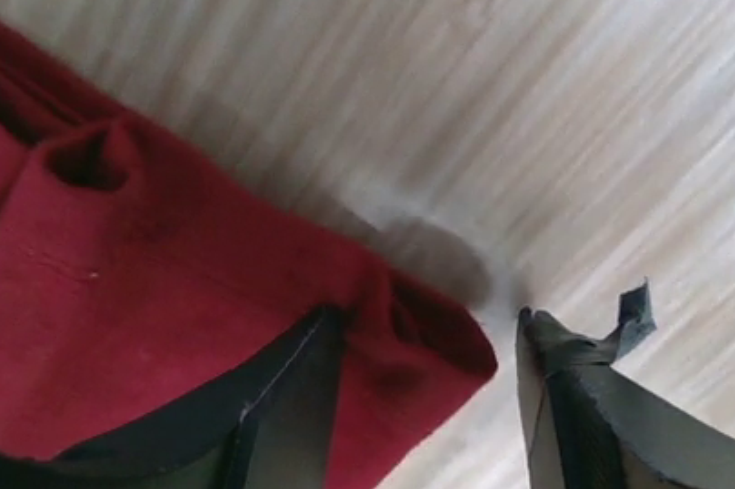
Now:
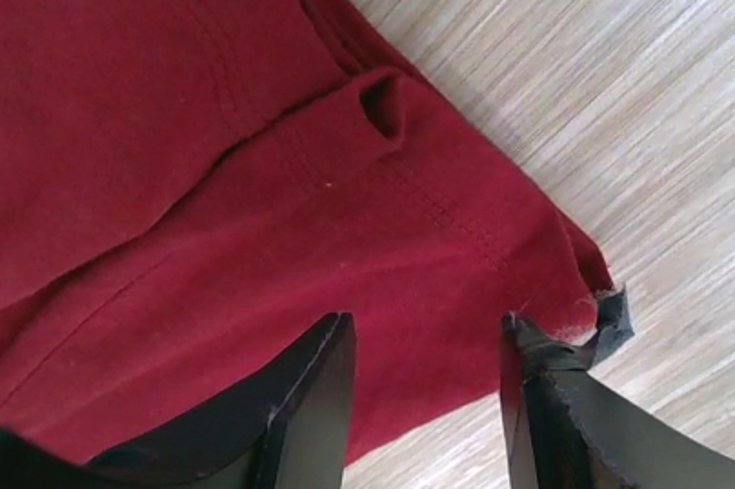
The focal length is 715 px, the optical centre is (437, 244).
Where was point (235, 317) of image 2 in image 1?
out of view
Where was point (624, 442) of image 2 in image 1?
on the gripper
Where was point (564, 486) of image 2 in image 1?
on the gripper
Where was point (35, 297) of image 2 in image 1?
out of view
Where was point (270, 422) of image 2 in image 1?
on the gripper
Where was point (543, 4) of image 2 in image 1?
[557, 142]
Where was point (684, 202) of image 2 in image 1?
out of view
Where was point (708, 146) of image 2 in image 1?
out of view
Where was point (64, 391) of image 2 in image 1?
out of view
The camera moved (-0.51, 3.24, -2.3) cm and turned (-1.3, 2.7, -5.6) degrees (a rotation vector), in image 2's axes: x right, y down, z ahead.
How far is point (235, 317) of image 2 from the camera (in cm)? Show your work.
Match in image 1: out of view, so can't triangulate
Depth ≈ 19.1 cm
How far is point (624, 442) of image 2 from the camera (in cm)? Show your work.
Match in image 1: it moves with the camera, so can't triangulate
Depth ≈ 8.4 cm
